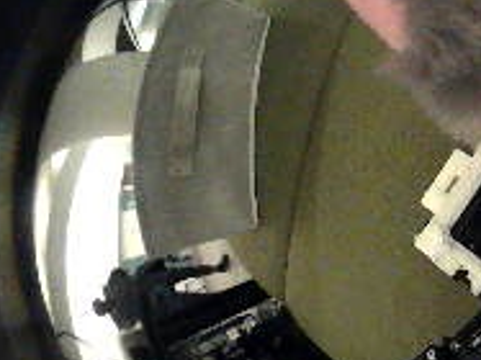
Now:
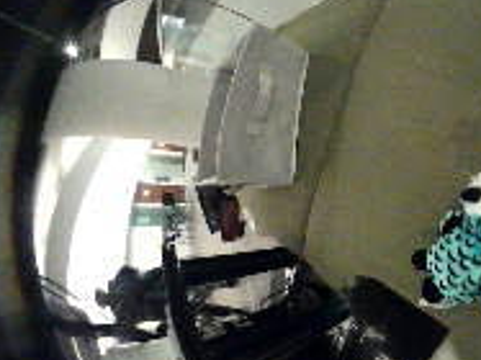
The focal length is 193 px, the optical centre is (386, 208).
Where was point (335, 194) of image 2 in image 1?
[317, 263]
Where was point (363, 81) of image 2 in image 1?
[358, 65]
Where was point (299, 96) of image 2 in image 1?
[253, 86]
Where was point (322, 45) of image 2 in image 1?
[292, 0]
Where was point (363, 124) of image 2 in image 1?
[358, 162]
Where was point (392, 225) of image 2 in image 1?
[406, 333]
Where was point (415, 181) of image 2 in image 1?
[452, 295]
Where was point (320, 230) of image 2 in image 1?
[302, 295]
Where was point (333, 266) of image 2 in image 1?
[324, 336]
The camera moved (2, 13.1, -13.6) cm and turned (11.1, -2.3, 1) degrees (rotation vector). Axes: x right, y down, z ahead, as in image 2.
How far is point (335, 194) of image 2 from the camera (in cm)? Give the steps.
Match in image 1: (317, 263)
Lens distortion: small
Without the rotation = (317, 263) rotated by (-11.1, 2.3, -1) degrees = (322, 306)
Parallax in y = 306 - 194 = 112 px
Pixels from centre = 306 - 208 = 98 px
Depth = (focal length × move down - pixels from centre × move ahead) / parallax = (193 × 13.1 - 98 × (-13.6)) / 112 = (2528.3 - (-1332.8)) / 112 = 3861.1 / 112 = 34.5 cm
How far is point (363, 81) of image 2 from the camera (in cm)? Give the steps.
Match in image 1: (358, 65)
Lens distortion: too large to triangulate
Estimated depth ≈ 30.5 cm
